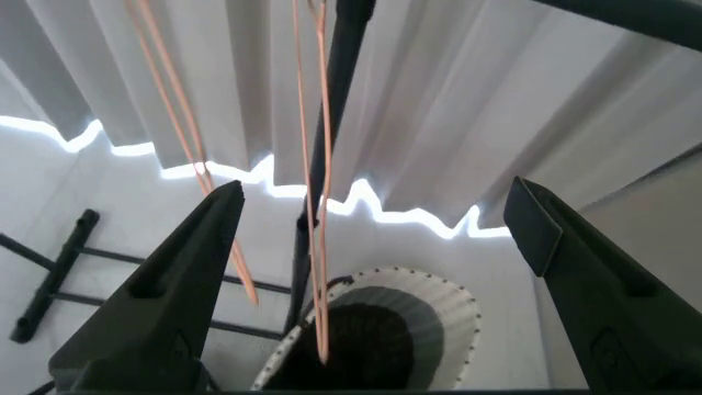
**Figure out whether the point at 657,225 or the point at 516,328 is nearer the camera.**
Between the point at 657,225 and the point at 516,328, the nearer to the camera turns out to be the point at 657,225.

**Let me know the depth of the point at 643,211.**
Relative to the camera, the point at 643,211 sits at a depth of 101.7 centimetres.

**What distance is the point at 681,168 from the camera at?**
By my estimate, the point at 681,168 is 94.8 centimetres from the camera.

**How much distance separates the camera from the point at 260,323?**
Relative to the camera, the point at 260,323 sits at a depth of 109.9 centimetres.

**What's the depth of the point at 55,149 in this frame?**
The depth of the point at 55,149 is 122.0 centimetres.

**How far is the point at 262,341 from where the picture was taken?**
The image puts the point at 262,341 at a depth of 107.7 centimetres.

